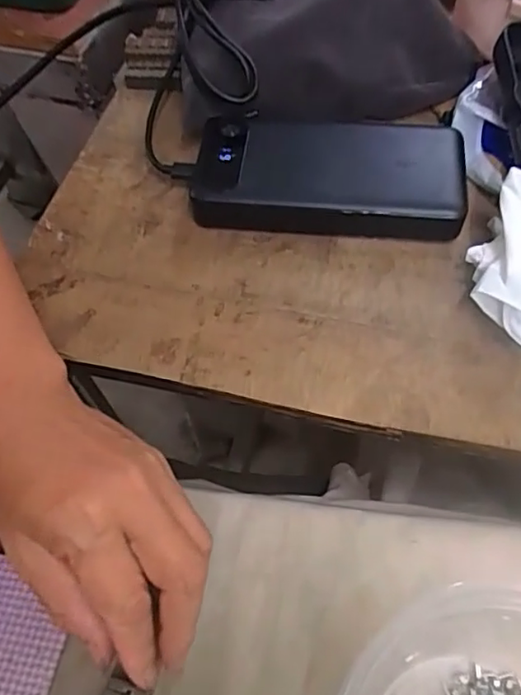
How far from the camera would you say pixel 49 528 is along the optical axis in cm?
22.1

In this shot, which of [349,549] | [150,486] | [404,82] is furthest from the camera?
[404,82]

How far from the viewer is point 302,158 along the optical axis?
0.333 m

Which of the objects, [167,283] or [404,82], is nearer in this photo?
[167,283]

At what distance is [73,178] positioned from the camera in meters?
0.373

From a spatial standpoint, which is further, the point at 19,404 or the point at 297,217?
the point at 297,217

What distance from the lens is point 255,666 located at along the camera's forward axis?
257mm

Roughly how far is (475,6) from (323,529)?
0.343m

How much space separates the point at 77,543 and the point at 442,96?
1.124 ft

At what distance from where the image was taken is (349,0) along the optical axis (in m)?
0.349

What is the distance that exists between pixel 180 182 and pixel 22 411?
174 millimetres

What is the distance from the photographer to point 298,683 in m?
0.253

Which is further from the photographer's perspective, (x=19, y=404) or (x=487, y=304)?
(x=487, y=304)

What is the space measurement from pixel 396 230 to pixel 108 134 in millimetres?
205

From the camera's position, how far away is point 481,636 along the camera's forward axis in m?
0.259

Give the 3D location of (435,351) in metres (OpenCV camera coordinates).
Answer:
(0.091, 0.002, 0.298)

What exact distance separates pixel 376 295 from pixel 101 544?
186 mm

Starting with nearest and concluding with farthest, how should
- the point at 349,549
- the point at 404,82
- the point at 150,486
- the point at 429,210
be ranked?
the point at 150,486
the point at 349,549
the point at 429,210
the point at 404,82

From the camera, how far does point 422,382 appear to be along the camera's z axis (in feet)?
0.957

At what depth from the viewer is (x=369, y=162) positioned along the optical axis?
1.073 feet

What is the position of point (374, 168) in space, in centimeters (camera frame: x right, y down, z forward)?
(6.5, -10.1, 32.5)

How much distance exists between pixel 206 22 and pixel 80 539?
29.1 centimetres

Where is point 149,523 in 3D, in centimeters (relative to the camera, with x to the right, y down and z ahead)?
(-4.3, 6.8, 23.0)
